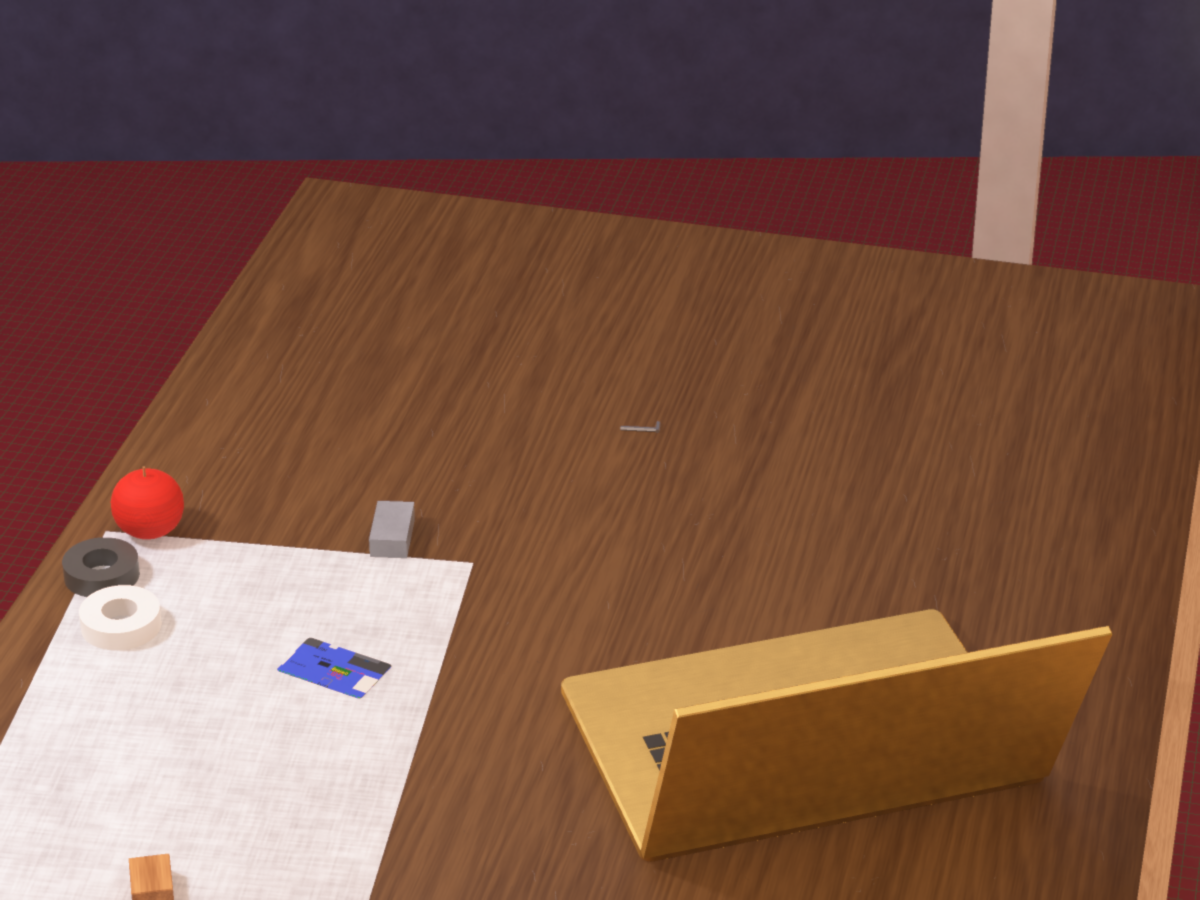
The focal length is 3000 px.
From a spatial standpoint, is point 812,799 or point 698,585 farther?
point 698,585

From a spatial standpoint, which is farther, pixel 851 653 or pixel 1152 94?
pixel 1152 94

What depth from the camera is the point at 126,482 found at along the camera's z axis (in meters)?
2.74

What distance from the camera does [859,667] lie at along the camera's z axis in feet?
8.50

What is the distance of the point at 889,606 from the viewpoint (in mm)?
2686

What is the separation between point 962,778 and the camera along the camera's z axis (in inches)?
95.88

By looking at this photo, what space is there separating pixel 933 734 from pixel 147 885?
627 millimetres

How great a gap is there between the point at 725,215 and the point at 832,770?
2.58 metres

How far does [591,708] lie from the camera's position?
2.54m

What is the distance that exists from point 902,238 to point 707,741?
2.62 meters

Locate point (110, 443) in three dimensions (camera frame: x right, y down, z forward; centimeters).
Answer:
(-70.0, -0.9, 429.4)

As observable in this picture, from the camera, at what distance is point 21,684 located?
8.496ft

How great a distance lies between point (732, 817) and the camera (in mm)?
2376

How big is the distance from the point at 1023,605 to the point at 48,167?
8.893 feet

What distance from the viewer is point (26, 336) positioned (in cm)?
453.9

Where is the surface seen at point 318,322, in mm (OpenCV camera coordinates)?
(-290, -131, 3095)

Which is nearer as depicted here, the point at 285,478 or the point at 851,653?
the point at 851,653

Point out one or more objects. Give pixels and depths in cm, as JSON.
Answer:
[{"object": "card", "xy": [334, 668], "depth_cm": 260.7}, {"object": "block", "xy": [151, 877], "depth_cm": 235.4}]
